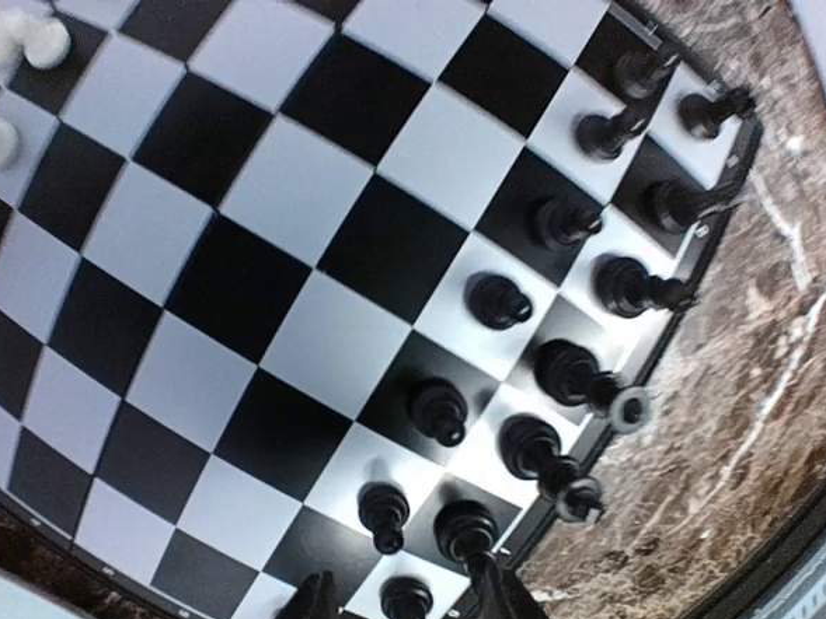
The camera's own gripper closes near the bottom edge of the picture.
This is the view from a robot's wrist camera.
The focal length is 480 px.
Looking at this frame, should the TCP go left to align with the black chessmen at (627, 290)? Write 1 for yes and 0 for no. 0
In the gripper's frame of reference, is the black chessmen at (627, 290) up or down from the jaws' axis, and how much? For the arm to point straight at the black chessmen at (627, 290), its up/down shift in the gripper's own frame is 4.8 cm up.
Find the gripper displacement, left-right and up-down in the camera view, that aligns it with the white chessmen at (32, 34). 11.9 cm to the left and 13.5 cm up should do it.
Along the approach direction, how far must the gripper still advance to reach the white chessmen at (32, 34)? Looks like 6.8 cm.
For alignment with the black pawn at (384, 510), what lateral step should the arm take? 0.7 cm to the left or so.
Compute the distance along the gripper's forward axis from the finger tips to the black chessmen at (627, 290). 6.0 cm ahead.
